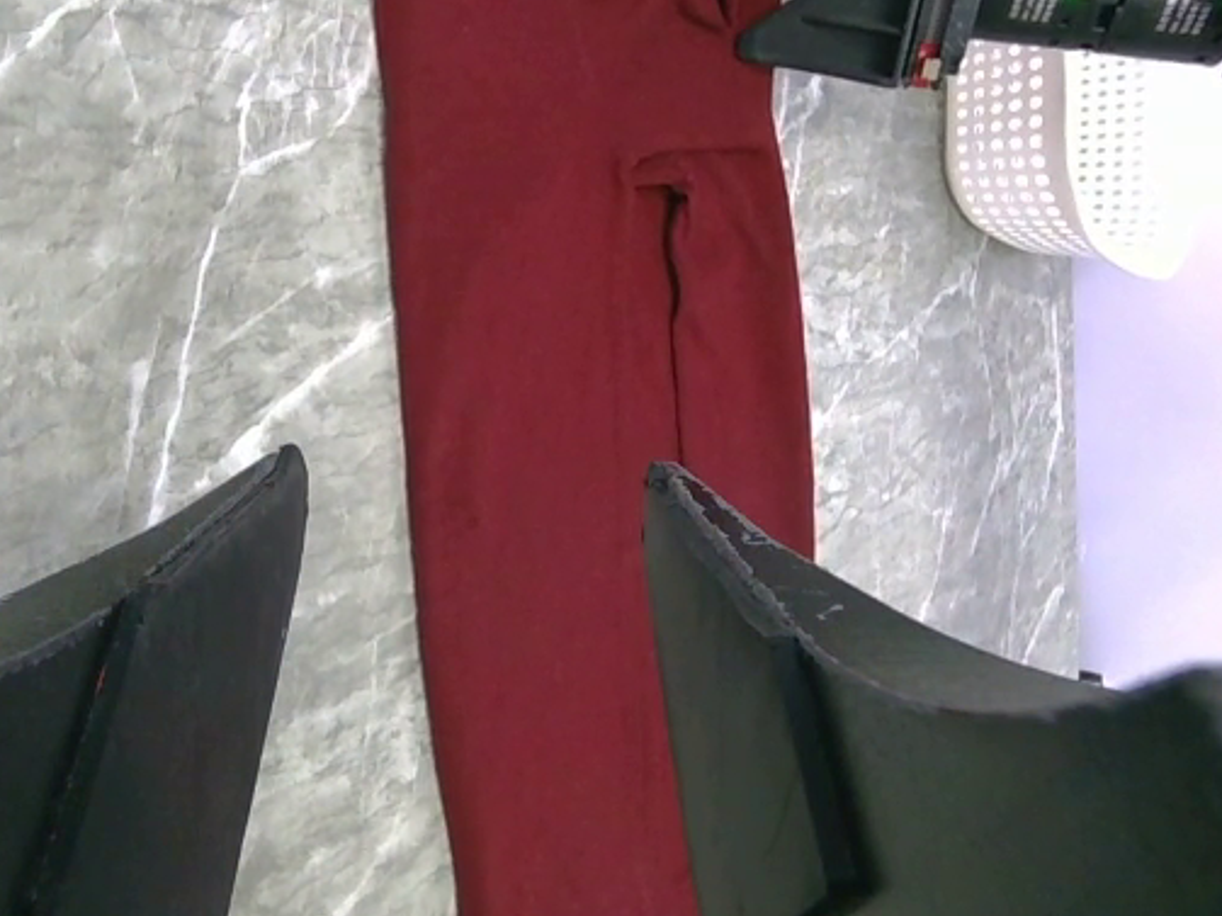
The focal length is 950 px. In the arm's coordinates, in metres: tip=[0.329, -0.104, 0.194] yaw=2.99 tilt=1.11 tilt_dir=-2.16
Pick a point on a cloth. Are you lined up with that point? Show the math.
Cloth: pixel (591, 236)
Going straight down, the gripper lands at: (109, 450)
Offset right in the image ≈ 0.194 m
Offset up in the image ≈ 0.090 m
Image right, in the arm's axes = (cos(yaw), sin(yaw)) = (cos(2.99), sin(2.99)) = (-0.989, 0.151)
Image up, in the arm's axes = (-sin(yaw), cos(yaw)) = (-0.151, -0.989)
Move = offset right * image right + offset up * image up = 0.194 * (-0.989, 0.151) + 0.090 * (-0.151, -0.989) = (-0.205, -0.060) m
Target = tip + move = (0.329, -0.104) + (-0.205, -0.060) = (0.124, -0.164) m
Distance to move = sqrt((-0.205)^2 + (-0.060)^2) = 0.214 m
Lined up (within 0.02 m)? 0.214 >= 0.02, so no
